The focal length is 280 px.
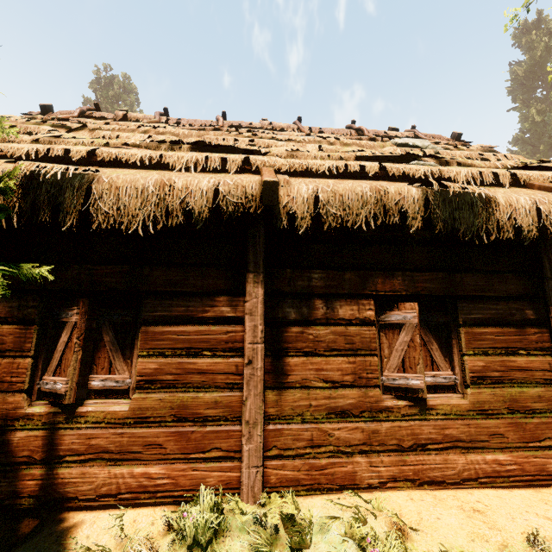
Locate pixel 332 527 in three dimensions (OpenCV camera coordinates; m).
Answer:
(0.52, 2.31, 2.54)

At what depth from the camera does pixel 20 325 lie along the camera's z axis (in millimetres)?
3143

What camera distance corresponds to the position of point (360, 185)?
3494 mm

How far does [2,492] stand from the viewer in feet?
9.18

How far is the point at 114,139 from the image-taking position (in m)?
4.71

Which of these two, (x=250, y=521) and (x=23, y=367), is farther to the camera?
(x=23, y=367)

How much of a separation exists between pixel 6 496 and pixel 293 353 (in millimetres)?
3258

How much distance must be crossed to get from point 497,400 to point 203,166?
4.87 meters

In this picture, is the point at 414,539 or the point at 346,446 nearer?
the point at 414,539

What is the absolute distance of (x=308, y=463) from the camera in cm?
309

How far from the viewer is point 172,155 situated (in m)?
3.77

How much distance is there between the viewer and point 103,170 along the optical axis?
3.48 metres

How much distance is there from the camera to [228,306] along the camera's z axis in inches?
132

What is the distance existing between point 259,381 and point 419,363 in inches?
76.8

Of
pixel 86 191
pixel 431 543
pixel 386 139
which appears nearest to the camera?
pixel 431 543

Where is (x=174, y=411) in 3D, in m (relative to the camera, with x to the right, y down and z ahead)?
(-1.13, 1.52, 3.08)

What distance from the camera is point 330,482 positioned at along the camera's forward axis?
3.07m

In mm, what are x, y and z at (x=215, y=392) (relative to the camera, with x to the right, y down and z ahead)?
(-701, 1337, 3182)

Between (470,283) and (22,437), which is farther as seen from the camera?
(470,283)

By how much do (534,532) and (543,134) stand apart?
8760 cm

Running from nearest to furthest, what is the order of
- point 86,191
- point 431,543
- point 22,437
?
point 431,543 → point 22,437 → point 86,191

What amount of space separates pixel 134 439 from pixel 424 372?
3.53 m

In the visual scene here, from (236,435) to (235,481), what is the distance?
1.48ft
